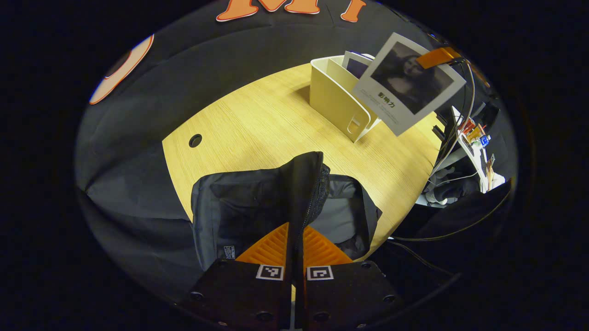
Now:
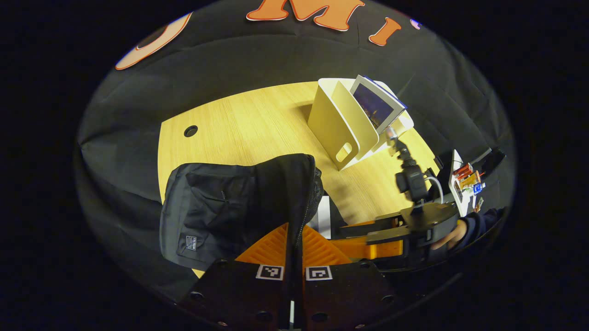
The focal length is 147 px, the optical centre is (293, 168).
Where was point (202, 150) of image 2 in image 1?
[214, 155]
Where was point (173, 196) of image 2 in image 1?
[200, 211]
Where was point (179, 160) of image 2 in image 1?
[193, 172]
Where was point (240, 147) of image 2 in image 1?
[252, 142]
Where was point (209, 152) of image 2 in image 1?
[222, 155]
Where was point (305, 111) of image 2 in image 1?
[304, 94]
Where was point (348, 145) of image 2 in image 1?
[355, 118]
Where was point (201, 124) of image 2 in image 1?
[203, 131]
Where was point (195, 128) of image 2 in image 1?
[198, 136]
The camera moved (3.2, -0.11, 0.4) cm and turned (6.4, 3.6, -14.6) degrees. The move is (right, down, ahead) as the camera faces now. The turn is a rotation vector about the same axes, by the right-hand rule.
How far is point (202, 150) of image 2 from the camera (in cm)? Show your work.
In image 1: (214, 155)
Lens distortion: too large to triangulate
Depth ~ 41.3 cm
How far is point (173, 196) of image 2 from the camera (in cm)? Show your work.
In image 1: (200, 211)
Lens distortion: too large to triangulate
Depth ~ 26.1 cm
